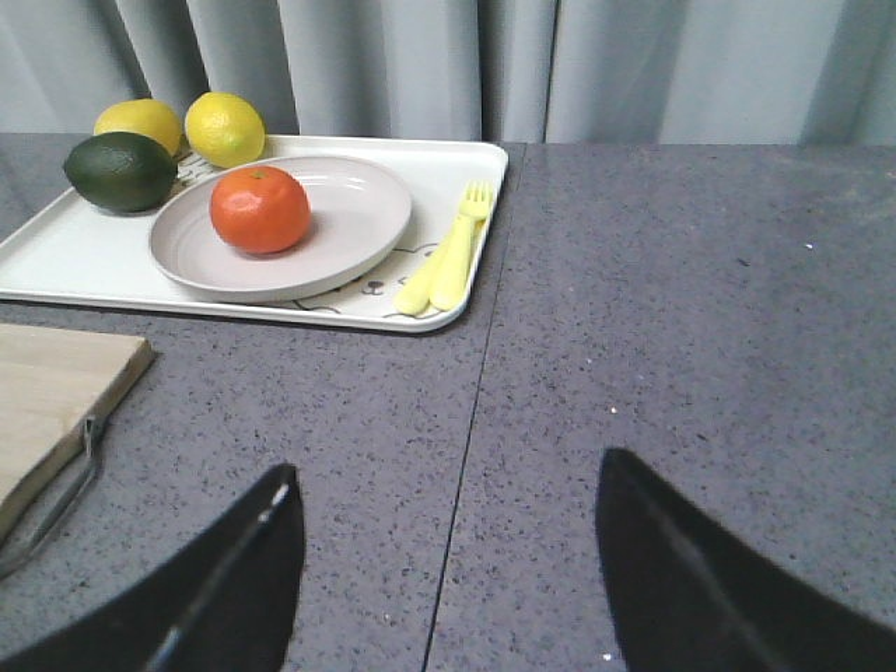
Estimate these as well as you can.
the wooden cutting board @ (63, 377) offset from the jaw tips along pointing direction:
27.6 centimeters
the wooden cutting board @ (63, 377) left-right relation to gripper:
left
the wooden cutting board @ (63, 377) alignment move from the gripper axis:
23.1 centimeters to the left, 10.6 centimeters down
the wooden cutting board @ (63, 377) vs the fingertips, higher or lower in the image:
higher
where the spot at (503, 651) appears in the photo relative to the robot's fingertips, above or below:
below
